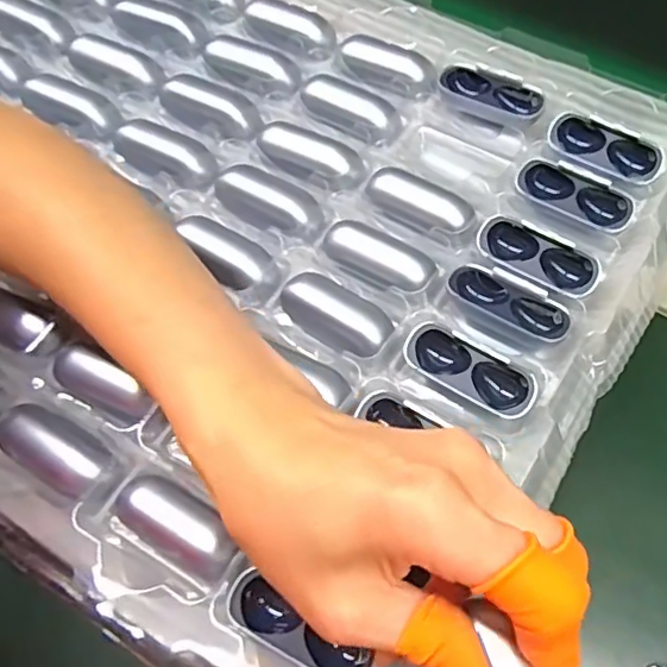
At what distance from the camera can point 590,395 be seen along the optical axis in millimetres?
286

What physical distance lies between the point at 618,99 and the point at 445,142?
94 millimetres

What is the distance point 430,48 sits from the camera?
38.1cm

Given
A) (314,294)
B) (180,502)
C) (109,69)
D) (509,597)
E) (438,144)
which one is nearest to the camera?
(509,597)

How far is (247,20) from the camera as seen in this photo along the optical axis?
0.42m

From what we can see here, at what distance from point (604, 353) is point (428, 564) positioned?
6.64 inches

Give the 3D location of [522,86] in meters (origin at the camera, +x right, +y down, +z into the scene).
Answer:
(0.104, -0.133, 0.352)

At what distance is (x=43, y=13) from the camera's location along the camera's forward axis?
443 millimetres

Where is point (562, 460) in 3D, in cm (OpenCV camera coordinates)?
(10.1, 5.5, 27.3)

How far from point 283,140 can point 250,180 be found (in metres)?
0.03

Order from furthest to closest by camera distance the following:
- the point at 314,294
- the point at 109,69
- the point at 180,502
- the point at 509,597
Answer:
the point at 109,69 > the point at 314,294 > the point at 180,502 > the point at 509,597

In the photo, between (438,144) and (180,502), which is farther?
(438,144)

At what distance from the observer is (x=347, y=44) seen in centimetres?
39.5

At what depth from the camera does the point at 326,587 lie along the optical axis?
177 mm

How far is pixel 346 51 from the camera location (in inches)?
15.51

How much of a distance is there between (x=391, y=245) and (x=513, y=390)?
95 millimetres

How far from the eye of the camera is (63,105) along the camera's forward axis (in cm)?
40.4

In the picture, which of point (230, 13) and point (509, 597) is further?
point (230, 13)

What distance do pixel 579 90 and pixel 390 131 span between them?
0.339ft

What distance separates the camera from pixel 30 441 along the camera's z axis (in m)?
0.31

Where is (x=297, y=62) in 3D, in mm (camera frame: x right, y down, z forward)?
(-16, -155, 398)

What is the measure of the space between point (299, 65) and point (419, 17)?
0.246 ft

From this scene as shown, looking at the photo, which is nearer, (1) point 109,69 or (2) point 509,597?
(2) point 509,597
